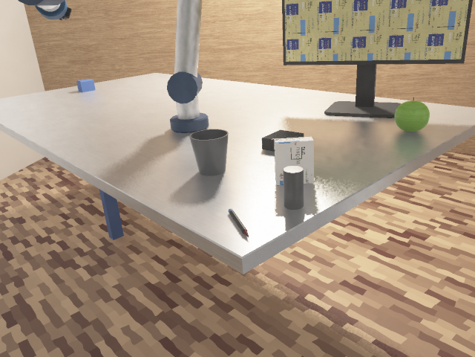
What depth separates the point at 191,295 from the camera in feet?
5.984

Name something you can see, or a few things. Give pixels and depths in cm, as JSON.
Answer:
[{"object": "cylinder", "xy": [293, 187], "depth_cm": 68.2}, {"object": "box", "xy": [295, 157], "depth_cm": 77.5}]

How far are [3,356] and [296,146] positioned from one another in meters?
1.475

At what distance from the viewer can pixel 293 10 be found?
1280 mm

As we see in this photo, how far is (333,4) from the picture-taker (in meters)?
1.223

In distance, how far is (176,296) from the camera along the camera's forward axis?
71.91 inches

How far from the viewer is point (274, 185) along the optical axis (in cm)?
79.9

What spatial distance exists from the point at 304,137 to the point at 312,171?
2.58 inches

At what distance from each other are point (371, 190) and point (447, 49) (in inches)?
24.36

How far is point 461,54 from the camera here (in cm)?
113.1

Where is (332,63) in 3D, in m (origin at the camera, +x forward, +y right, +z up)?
(1.289, 0.298, 0.361)

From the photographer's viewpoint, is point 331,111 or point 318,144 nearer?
point 318,144

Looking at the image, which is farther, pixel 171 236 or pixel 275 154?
pixel 171 236

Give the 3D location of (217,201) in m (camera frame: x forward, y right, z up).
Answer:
(0.747, -0.036, -0.043)

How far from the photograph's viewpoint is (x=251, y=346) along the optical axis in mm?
1526

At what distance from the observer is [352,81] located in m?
3.234

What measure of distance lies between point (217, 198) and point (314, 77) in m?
2.740

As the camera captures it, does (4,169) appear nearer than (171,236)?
No
